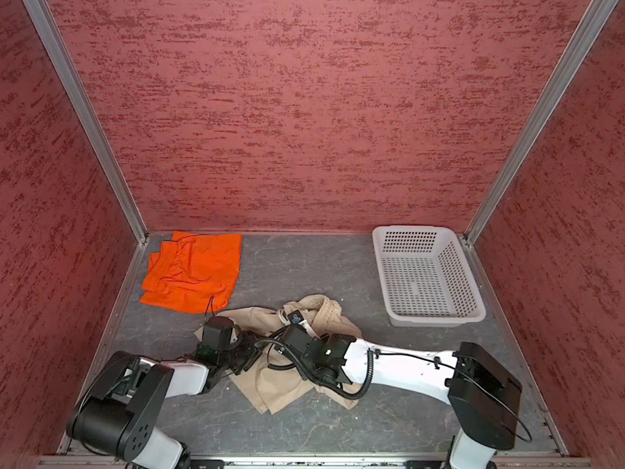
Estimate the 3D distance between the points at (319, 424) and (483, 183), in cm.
89.9
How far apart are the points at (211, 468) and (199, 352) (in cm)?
25.9
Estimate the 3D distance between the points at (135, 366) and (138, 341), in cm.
48.8
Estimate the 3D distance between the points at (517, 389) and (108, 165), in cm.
112.5
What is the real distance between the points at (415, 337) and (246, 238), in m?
0.647
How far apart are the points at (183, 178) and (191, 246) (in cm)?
21.8
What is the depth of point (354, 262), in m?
1.166
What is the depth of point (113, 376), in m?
0.485
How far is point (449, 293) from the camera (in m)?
1.059
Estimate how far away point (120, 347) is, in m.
0.967
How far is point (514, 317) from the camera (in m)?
1.046
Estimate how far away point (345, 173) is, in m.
1.074
